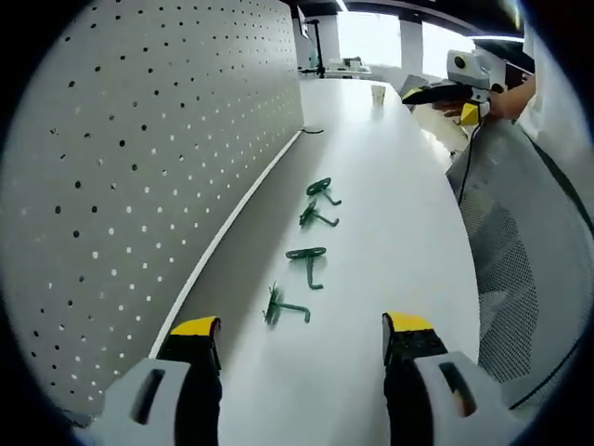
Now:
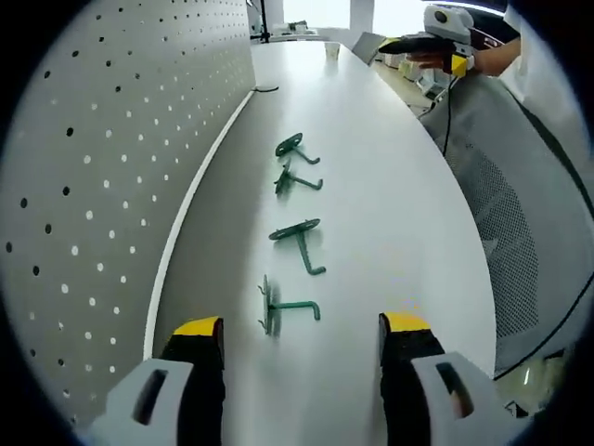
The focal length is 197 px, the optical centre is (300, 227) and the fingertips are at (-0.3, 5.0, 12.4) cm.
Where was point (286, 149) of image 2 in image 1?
[315, 190]
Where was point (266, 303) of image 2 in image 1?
[270, 300]
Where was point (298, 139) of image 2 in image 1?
[327, 183]
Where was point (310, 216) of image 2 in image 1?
[321, 246]
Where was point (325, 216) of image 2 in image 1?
[333, 246]
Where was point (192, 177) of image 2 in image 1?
[230, 211]
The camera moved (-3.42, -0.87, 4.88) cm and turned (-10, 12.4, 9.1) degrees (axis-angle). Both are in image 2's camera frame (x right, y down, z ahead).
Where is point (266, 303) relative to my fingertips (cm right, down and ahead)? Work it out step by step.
Match in image 1: (270, 300)
Lens distortion: small
With the camera's turn undone = (270, 300) rotated by (10, -12.4, -9.1) degrees = (237, 273)
Parallax in y = 273 - 303 = -30 px
Pixels from centre = 273 - 227 = 46 px
Depth = (focal length * move down - pixels from centre * move ahead) / parallax = (197 * (-0.87) - 46 * 4.88) / (-30) = (-171.39 - 224.48) / (-30) = -395.87 / (-30) = 13.2 cm
Right of the camera: about -2.4 cm
Down from the camera: about 5.4 cm
Offset = (right, down, depth) - fingertips = (-2.4, 5.4, 13.2) - (-0.3, 5.0, 12.4) = (-2.1, 0.4, 0.8) cm
Between the fingers? maybe
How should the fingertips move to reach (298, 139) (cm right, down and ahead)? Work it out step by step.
Match in image 1: (327, 183)
Lens distortion: small
With the camera's turn undone = (327, 183) rotated by (10, -12.4, -9.1) degrees = (274, 145)
Parallax in x = 274 - 298 = -24 px
Pixels from centre = 274 - 300 = -26 px
Depth = (focal length * move right - pixels from centre * move ahead) / parallax = (197 * (-3.42) - (-26) * 4.88) / (-24) = (-673.74 - (-126.88)) / (-24) = -546.86 / (-24) = 22.8 cm
Right of the camera: about -0.2 cm
Down from the camera: about -10.9 cm
Offset = (right, down, depth) - fingertips = (-0.2, -10.9, 22.8) - (-0.3, 5.0, 12.4) = (0.1, -15.9, 10.4) cm
Between the fingers? no
